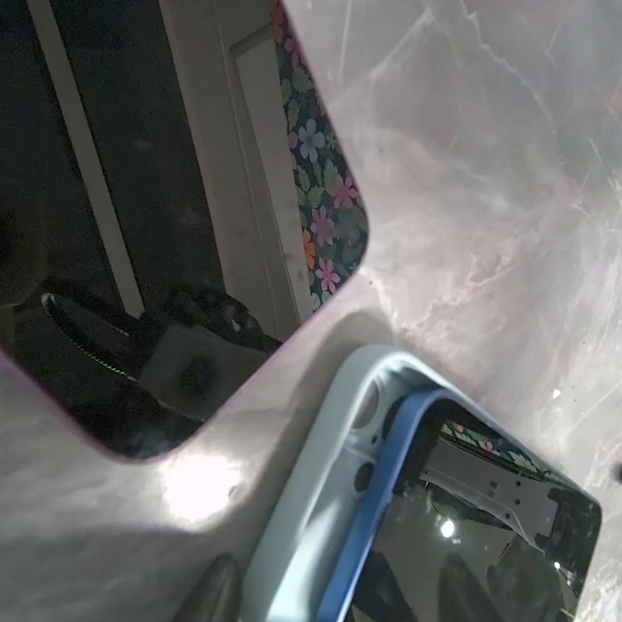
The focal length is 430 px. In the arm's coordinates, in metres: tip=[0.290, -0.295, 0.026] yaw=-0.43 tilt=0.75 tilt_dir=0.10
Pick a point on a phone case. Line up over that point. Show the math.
Phone case: pixel (317, 519)
Going straight down, the gripper lands at: (309, 557)
Gap right in the picture ≈ 0.002 m
Gap up in the picture ≈ 0.008 m
Picture right, in the arm's axes = (cos(yaw), sin(yaw)) = (cos(-0.43), sin(-0.43)) = (0.909, -0.417)
Picture up, in the arm's axes = (-sin(yaw), cos(yaw)) = (0.417, 0.909)
Move = gap right × picture right + gap up × picture up = 0.002 × (0.909, -0.417) + 0.008 × (0.417, 0.909) = (0.005, 0.006) m
Goal = tip + move = (0.290, -0.295) + (0.005, 0.006) = (0.295, -0.289) m
Distance to move = √(0.005² + 0.006²) = 0.008 m
Already lined up (within 0.02 m)? 0.008 < 0.02, so yes
